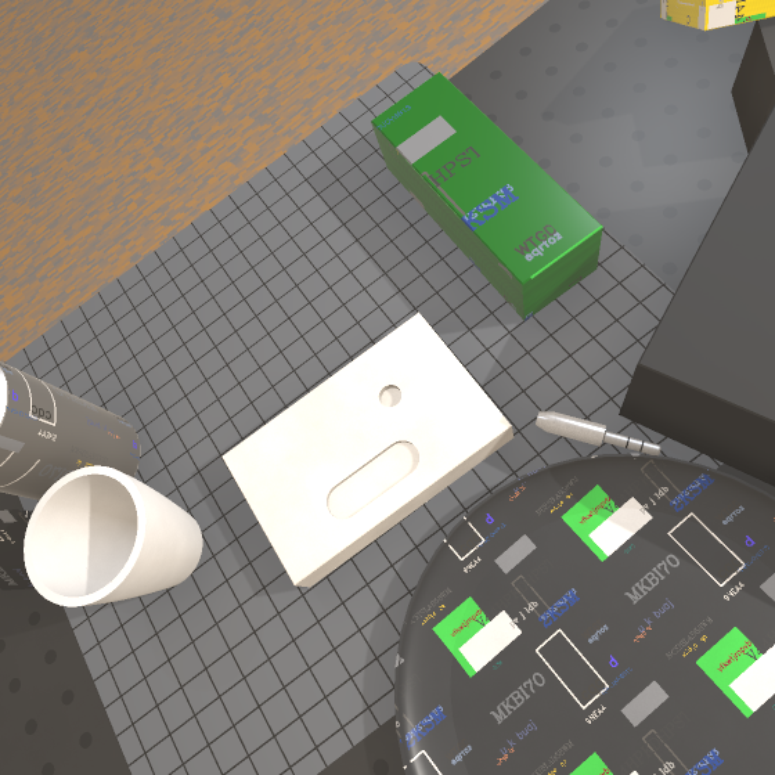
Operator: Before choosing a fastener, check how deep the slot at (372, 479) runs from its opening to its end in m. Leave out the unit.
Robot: 0.004
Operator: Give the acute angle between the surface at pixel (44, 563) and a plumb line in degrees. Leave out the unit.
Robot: 4
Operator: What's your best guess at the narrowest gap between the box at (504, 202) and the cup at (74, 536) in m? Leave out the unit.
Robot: 0.230
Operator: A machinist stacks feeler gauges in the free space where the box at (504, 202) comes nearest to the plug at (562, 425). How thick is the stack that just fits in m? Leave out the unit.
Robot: 0.061
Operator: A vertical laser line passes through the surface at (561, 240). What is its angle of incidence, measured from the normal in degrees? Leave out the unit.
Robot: 0
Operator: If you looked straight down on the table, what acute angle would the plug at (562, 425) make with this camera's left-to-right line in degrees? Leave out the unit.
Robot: 20
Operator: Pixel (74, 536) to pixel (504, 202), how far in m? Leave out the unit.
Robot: 0.312
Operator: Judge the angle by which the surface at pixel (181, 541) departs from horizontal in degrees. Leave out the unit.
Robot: 81
